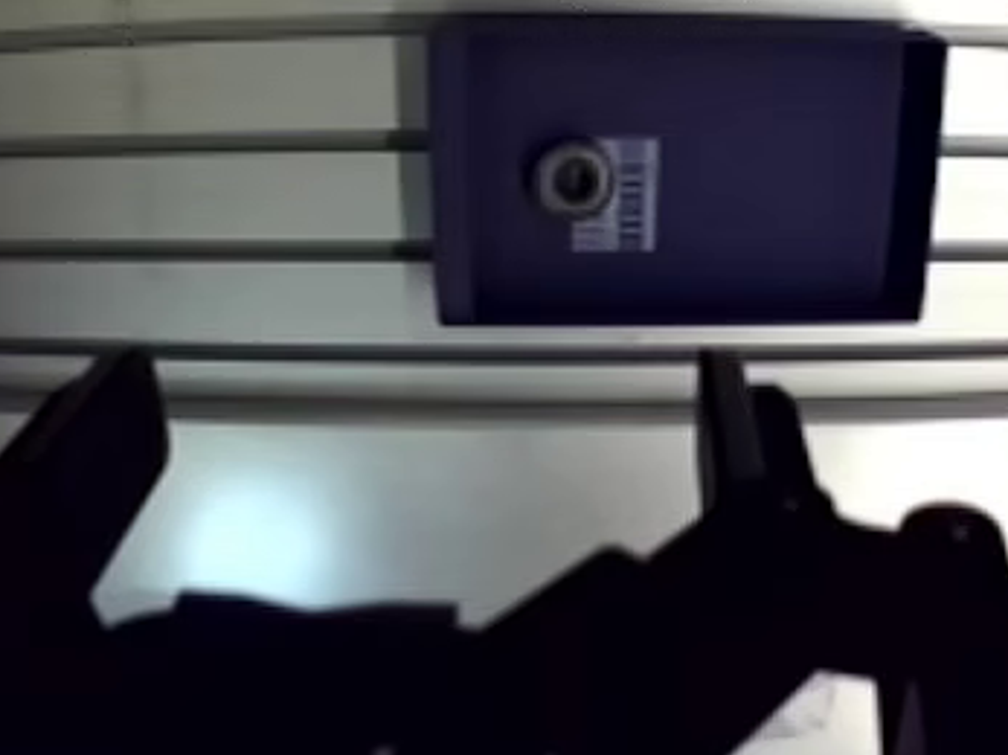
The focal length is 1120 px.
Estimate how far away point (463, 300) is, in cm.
46.4
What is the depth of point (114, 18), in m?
0.442
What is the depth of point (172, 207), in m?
0.472
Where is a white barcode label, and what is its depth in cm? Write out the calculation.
Pixel: (623, 230)
Edge pixels: (615, 137), (615, 251)
Span in pixels = 251 - 137 = 114 px
True span ~ 4.9 cm
Distance = focal length * true span / span in pixels = 1120 * 4.9 / 114 = 48.1 cm
